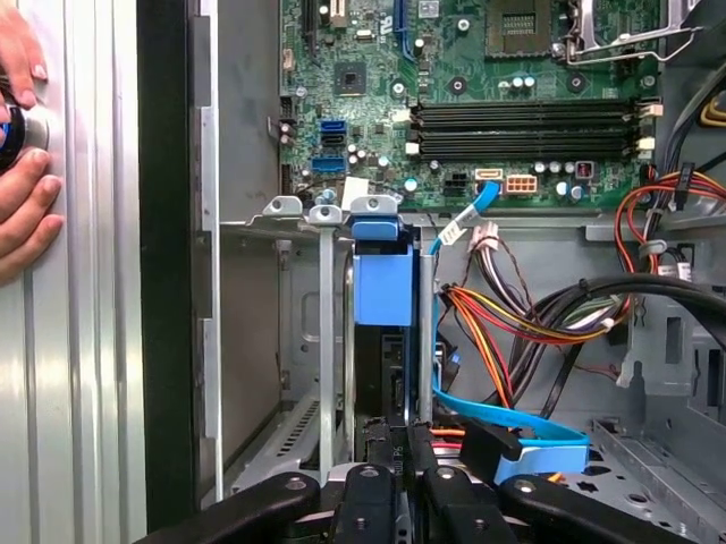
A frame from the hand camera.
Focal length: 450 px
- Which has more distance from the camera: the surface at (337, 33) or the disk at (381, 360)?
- the surface at (337, 33)
